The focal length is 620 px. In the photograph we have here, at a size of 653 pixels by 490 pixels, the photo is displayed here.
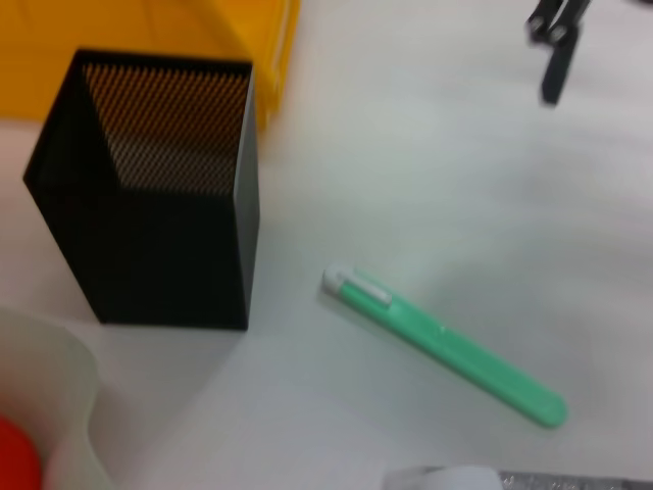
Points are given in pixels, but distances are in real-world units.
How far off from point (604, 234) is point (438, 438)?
0.160 meters

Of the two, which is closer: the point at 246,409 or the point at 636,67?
the point at 246,409

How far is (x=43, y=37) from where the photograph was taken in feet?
1.041

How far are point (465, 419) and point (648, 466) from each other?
8.2 cm

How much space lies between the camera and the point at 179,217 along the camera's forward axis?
0.228m

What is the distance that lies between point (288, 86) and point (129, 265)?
0.663 ft

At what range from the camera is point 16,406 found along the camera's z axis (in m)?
0.251

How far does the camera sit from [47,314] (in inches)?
12.08

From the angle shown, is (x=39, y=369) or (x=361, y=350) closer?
(x=39, y=369)

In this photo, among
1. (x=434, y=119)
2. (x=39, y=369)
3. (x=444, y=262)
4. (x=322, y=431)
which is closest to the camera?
(x=39, y=369)

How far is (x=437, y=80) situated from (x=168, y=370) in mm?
263

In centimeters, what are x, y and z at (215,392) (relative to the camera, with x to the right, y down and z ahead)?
(-4.8, 6.7, 28.9)

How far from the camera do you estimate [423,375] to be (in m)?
0.299

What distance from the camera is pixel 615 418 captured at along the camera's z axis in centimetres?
29.2

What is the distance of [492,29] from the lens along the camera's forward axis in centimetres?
46.0

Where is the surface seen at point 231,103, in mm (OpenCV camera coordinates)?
(-39, -63, 271)

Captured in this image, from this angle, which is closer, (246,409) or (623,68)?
(246,409)

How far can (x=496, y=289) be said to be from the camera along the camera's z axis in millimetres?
329

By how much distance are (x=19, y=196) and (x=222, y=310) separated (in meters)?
0.146

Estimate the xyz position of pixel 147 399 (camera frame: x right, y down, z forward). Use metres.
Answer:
(-0.079, 0.070, 0.285)

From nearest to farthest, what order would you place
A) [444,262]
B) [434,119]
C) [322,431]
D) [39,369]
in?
1. [39,369]
2. [322,431]
3. [444,262]
4. [434,119]

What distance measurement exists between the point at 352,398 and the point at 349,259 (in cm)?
7.8

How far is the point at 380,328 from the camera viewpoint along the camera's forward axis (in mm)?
312
